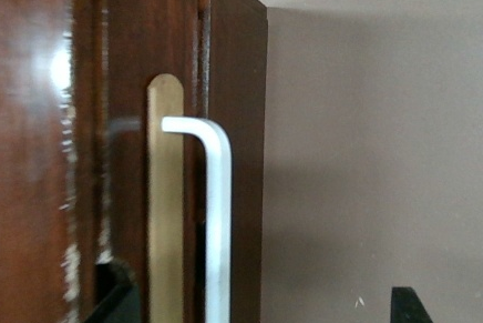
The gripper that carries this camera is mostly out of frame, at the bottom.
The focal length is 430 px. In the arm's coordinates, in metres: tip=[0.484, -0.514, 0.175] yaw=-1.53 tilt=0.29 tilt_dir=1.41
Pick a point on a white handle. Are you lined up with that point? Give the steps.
White handle: pixel (211, 133)
Going straight down, the gripper lands at: (344, 216)
Gap right in the image ~ -0.036 m
Gap up in the image ~ 0.068 m
Image right, in the arm's axes = (cos(yaw), sin(yaw)) = (cos(-1.53), sin(-1.53)) = (0.041, -0.999)
Image up, in the arm's axes = (-sin(yaw), cos(yaw)) = (0.999, 0.041)
Move = gap right * image right + gap up * image up = -0.036 * (0.041, -0.999) + 0.068 * (0.999, 0.041) = (0.066, 0.039) m
Goal = tip + move = (0.484, -0.514) + (0.066, 0.039) = (0.550, -0.475) m
Length of the move = sqrt(0.066**2 + 0.039**2) = 0.077 m
Lined up (within 0.02 m)? 0.077 >= 0.02, so no
